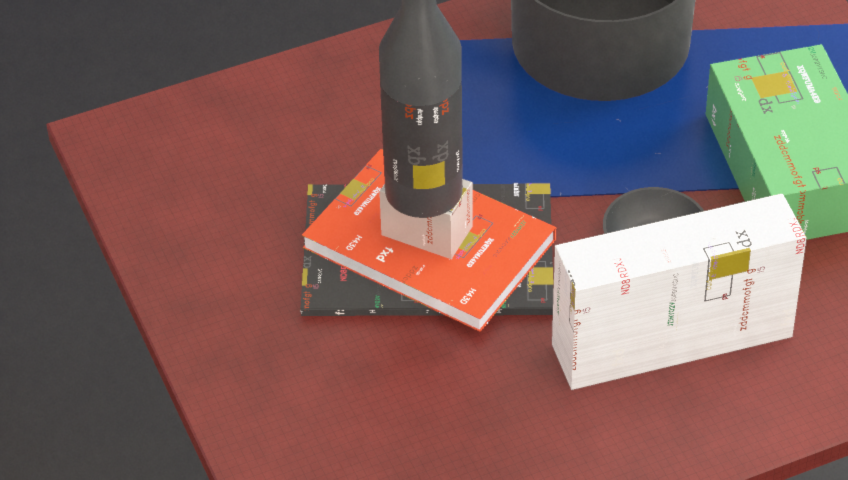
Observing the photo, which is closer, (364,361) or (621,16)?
(364,361)

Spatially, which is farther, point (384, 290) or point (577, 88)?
point (577, 88)

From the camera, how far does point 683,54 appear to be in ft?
8.511

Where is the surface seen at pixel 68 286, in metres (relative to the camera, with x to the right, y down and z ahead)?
(-0.477, 0.062, 3.250)

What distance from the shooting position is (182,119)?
2571 mm

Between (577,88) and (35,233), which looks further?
(35,233)

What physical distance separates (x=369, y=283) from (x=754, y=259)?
389mm

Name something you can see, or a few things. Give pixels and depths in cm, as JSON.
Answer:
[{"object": "box", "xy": [676, 290], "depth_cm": 224.6}]

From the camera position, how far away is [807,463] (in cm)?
226.2

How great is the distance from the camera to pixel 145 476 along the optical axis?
9.943 ft

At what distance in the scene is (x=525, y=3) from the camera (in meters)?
2.534

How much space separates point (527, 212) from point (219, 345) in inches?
13.56

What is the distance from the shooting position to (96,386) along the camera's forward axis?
3.131m

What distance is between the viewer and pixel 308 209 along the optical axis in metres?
2.461

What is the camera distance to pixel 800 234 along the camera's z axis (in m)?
2.247

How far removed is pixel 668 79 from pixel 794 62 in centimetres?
15.1

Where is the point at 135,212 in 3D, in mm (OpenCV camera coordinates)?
(-295, -28, 2480)

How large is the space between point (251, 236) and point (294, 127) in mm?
161
